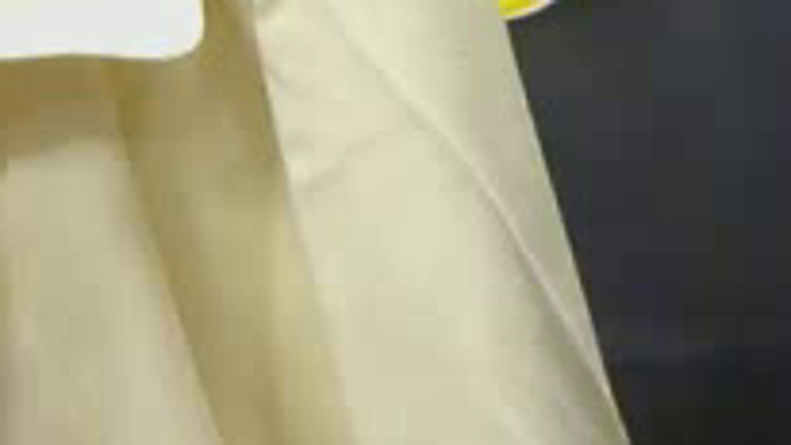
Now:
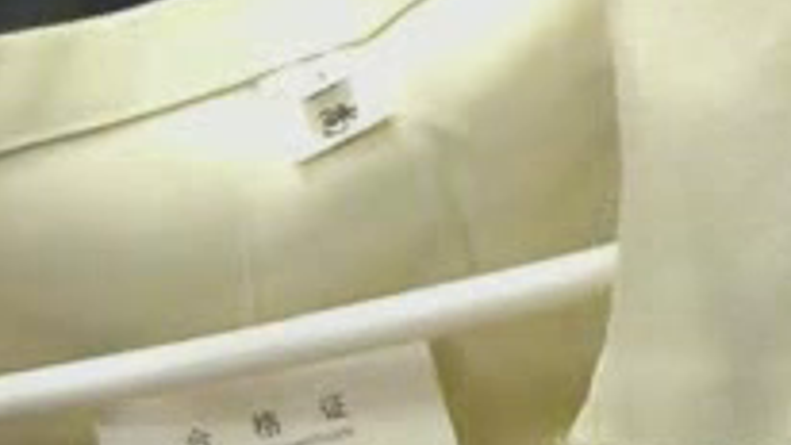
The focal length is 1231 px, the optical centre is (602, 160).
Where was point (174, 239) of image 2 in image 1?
out of view
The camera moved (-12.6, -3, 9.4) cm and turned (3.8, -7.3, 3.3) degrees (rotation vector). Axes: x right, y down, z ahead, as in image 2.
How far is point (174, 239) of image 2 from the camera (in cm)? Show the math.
Match in image 1: out of view, so can't triangulate
Depth ~ 16.4 cm
